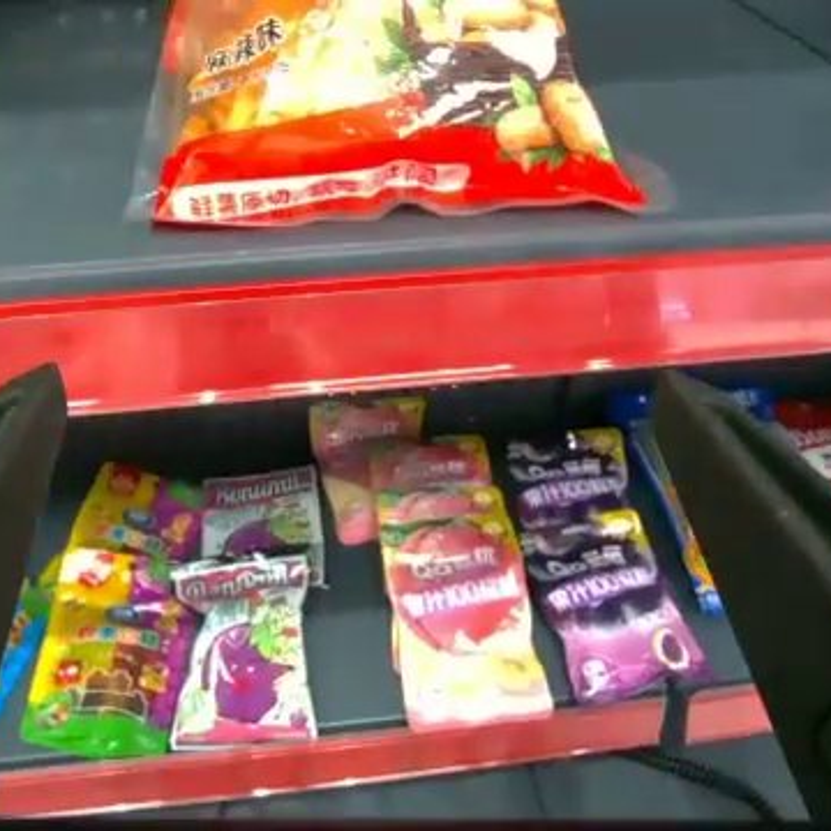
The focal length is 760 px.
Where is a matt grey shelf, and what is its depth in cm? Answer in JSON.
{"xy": [31, 208], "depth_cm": 28.5}
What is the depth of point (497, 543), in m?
0.626
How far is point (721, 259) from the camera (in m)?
0.267
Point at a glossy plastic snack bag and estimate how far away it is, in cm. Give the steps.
Location: (391, 105)
Endpoints: (162, 113), (596, 113)
Apparent span = 596 - 162 = 434 px
True span ≈ 15.8 cm
Depth = focal length × true span / apparent span = 760 × 15.8 / 434 = 27.7 cm
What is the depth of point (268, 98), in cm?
26.8
